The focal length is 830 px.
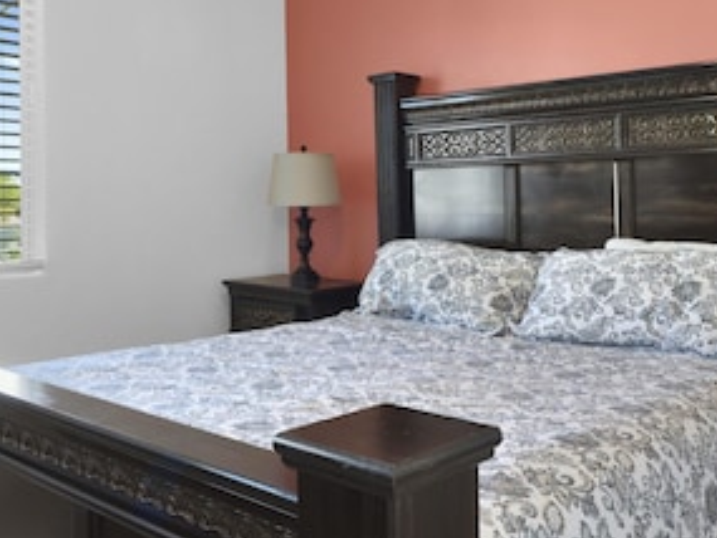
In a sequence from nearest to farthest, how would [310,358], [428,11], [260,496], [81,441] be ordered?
[260,496], [81,441], [310,358], [428,11]

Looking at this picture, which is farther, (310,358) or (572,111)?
(572,111)

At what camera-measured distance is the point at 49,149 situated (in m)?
3.50

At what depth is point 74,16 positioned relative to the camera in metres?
3.55

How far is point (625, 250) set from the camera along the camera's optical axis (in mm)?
2661

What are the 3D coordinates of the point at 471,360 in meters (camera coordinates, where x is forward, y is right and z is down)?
(2.34, 0.33, 0.26)

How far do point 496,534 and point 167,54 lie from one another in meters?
3.24

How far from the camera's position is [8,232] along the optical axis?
11.3 ft

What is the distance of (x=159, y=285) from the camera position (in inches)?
153

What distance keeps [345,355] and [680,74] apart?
150cm

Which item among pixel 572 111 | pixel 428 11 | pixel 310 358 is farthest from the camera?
pixel 428 11

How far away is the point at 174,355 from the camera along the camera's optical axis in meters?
2.49

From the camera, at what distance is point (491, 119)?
334 centimetres

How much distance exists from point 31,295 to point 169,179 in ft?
2.65

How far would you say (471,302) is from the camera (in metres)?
2.87

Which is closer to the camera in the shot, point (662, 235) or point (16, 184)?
point (662, 235)

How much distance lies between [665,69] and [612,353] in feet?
3.54

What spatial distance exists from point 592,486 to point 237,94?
3239 mm

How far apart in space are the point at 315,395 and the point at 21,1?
238 centimetres

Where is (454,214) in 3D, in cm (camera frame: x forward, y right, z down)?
(351, 42, -23)

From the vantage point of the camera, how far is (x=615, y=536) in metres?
1.32

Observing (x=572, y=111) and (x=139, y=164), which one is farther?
(x=139, y=164)

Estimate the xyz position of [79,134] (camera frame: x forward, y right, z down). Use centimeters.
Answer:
(358, -116, -57)
